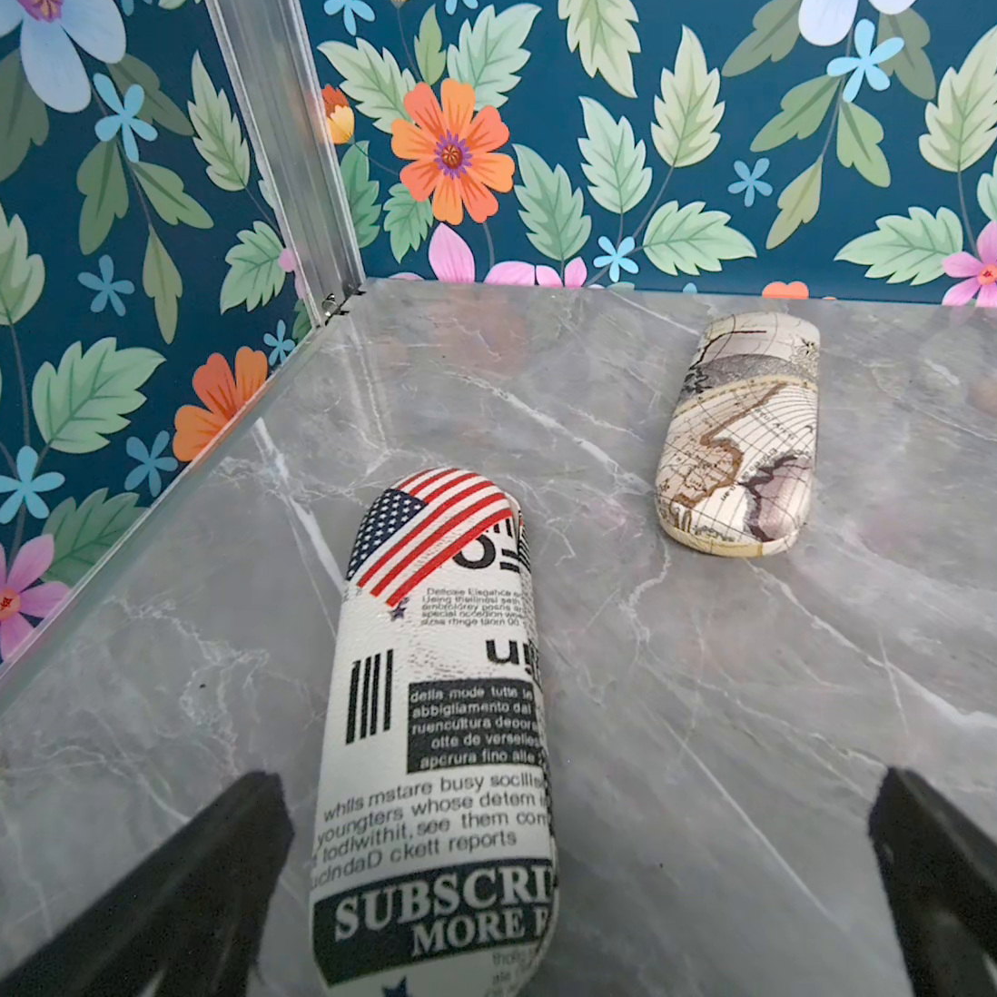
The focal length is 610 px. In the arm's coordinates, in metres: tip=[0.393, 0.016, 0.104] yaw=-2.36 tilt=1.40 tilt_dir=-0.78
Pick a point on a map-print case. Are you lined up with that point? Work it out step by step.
Map-print case: at (746, 435)
Where the gripper would land if lowered vertically: (597, 994)
Gap right in the image ≈ 0.060 m
Gap up in the image ≈ 0.150 m
Image right, in the arm's axes = (cos(yaw), sin(yaw)) = (cos(-2.36), sin(-2.36)) = (-0.710, -0.704)
Image up, in the arm's axes = (-sin(yaw), cos(yaw)) = (0.704, -0.710)
Move = gap right * image right + gap up * image up = 0.060 * (-0.710, -0.704) + 0.150 * (0.704, -0.710) = (0.063, -0.149) m
Target = tip + move = (0.393, 0.016) + (0.063, -0.149) = (0.456, -0.133) m
Distance to move = sqrt(0.063^2 + (-0.149)^2) = 0.162 m
Lined up (within 0.02 m)? 0.162 >= 0.02, so no
